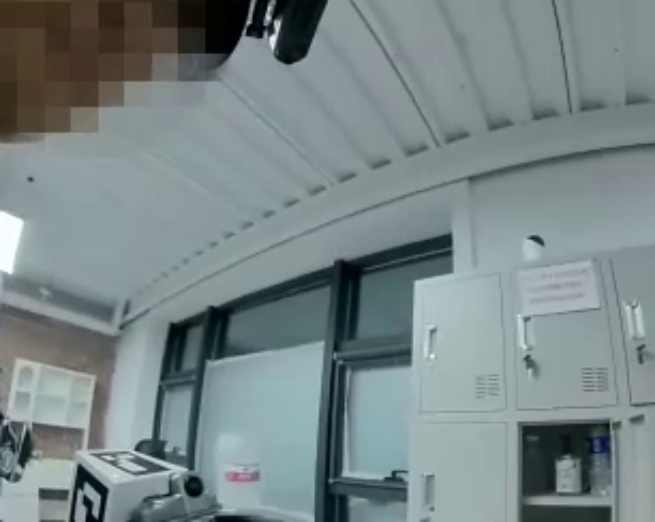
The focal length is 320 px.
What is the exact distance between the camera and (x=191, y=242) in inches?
121.14

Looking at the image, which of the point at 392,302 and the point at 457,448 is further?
the point at 392,302

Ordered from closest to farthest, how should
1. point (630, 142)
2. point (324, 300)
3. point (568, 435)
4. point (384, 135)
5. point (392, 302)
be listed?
point (568, 435), point (630, 142), point (384, 135), point (392, 302), point (324, 300)

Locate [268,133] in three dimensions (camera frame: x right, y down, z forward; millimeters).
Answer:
(-345, -727, 1970)

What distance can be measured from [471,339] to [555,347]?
0.782ft

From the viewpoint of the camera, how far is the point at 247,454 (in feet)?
5.150

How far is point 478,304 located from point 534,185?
98.2 centimetres

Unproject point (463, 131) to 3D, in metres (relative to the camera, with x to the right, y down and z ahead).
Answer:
(0.689, -0.744, 1.722)

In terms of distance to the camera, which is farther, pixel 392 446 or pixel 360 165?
pixel 360 165

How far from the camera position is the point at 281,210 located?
2579 millimetres

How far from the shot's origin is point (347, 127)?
6.124ft

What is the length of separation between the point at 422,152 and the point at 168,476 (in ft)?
6.515

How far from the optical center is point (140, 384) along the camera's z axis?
3.502 m

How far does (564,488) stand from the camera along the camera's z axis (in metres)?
0.528

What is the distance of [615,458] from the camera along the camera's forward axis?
436 millimetres

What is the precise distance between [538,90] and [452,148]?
54.1 centimetres

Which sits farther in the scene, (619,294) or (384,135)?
(384,135)

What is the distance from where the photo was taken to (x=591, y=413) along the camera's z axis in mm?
528

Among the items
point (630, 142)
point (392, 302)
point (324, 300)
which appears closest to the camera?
point (630, 142)

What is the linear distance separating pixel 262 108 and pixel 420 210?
1.028 meters

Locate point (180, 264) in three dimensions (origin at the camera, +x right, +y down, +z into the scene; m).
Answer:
(-1.495, -0.023, 3.442)

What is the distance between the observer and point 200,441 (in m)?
2.778

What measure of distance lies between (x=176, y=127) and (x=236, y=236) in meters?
1.109
